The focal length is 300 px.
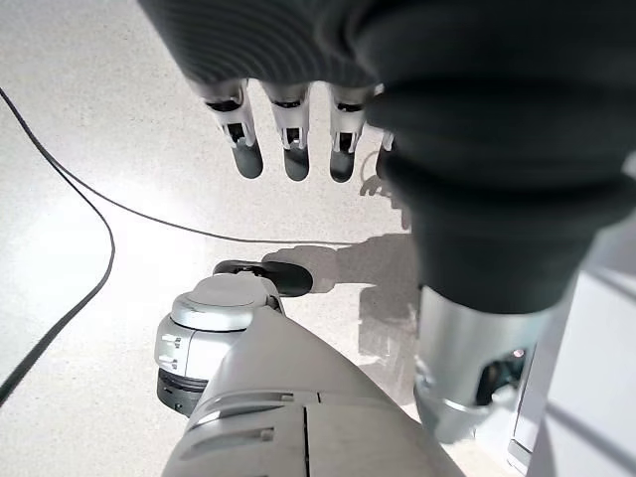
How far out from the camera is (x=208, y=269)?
62.0cm

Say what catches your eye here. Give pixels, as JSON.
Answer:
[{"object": "cable", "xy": [89, 200]}]
